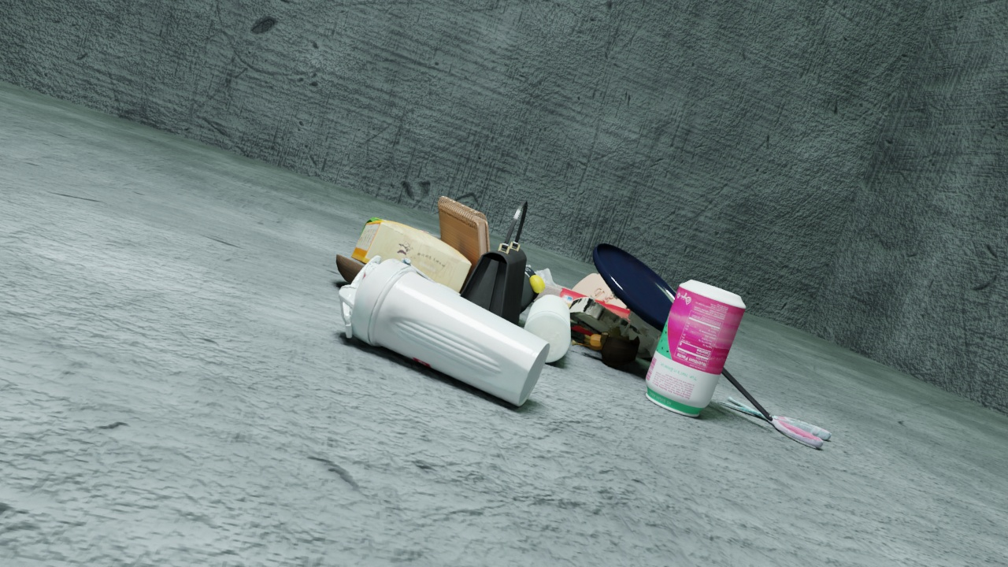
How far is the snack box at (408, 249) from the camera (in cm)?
109.4
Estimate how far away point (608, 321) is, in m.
1.25
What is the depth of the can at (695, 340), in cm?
95.1
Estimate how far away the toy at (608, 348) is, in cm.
109.8
